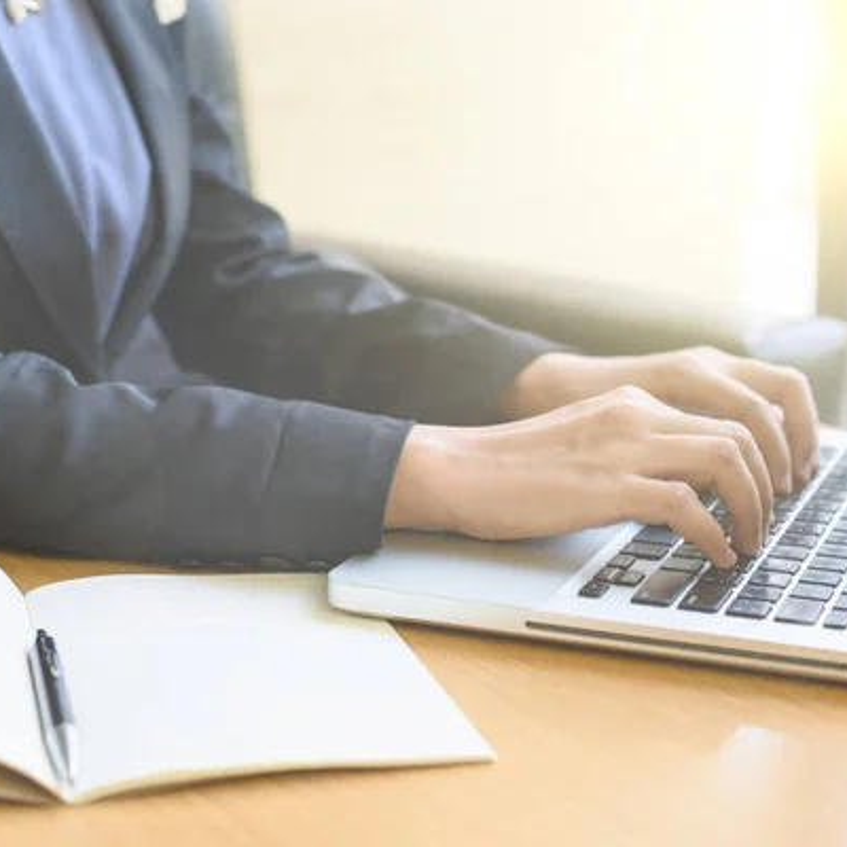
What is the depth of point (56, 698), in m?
0.460
